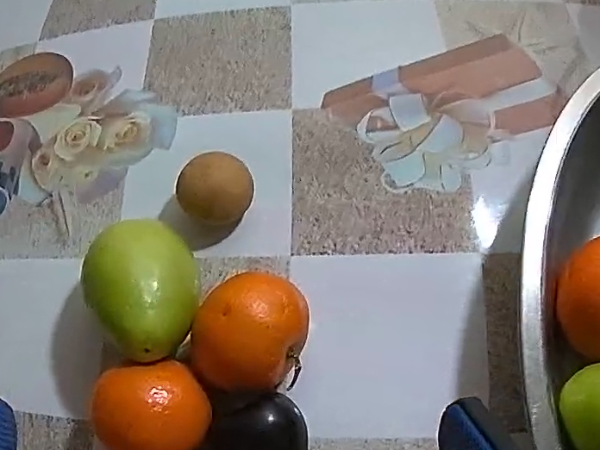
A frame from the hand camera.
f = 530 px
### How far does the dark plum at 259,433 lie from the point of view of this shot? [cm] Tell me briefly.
Roughly 14.4 cm.

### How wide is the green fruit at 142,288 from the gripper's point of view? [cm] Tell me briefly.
Roughly 3.5 cm.

